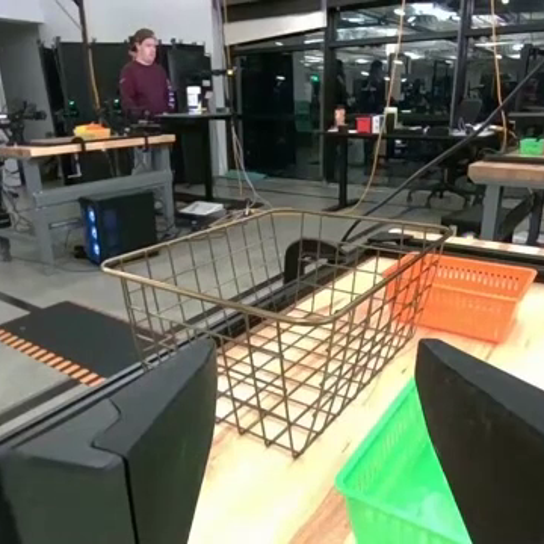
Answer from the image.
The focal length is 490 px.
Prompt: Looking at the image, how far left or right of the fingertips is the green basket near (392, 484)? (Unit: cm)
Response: 6.4 to the right

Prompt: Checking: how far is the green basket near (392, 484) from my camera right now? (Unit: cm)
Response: 31.5

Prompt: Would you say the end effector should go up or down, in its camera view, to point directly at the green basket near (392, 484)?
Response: down

